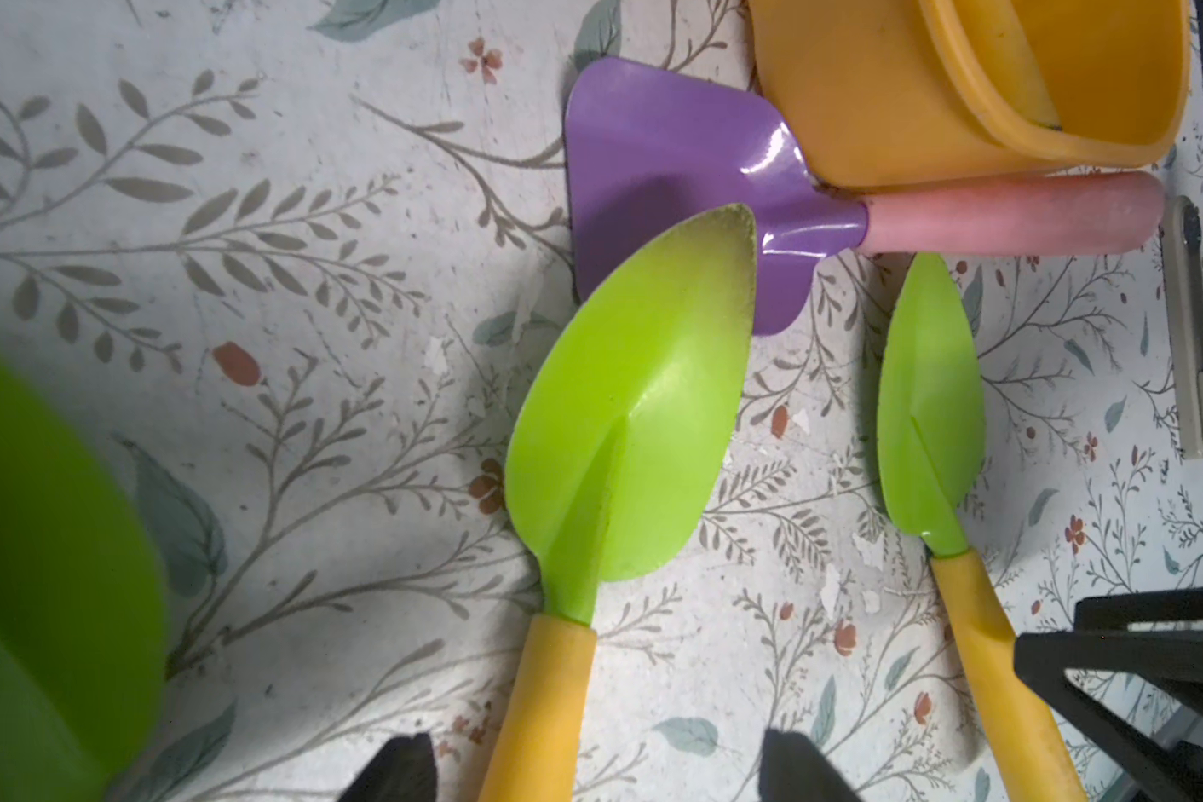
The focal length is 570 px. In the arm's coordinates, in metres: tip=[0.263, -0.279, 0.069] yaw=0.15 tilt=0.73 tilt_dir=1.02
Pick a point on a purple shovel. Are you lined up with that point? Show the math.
Purple shovel: at (658, 159)
Going straight down, the gripper lands at: (479, 670)
Offset right in the picture ~ 0.050 m
Offset up in the picture ~ 0.131 m
Picture right, in the arm's axes = (cos(yaw), sin(yaw)) = (cos(0.15), sin(0.15)) = (0.989, 0.149)
Picture up, in the arm's axes = (-sin(yaw), cos(yaw)) = (-0.149, 0.989)
Move = offset right * picture right + offset up * picture up = 0.050 * (0.989, 0.149) + 0.131 * (-0.149, 0.989) = (0.030, 0.137) m
Target = tip + move = (0.263, -0.279) + (0.030, 0.137) = (0.293, -0.142) m
Distance to move = sqrt(0.030**2 + 0.137**2) = 0.140 m
Lined up (within 0.02 m)? 0.140 >= 0.02, so no
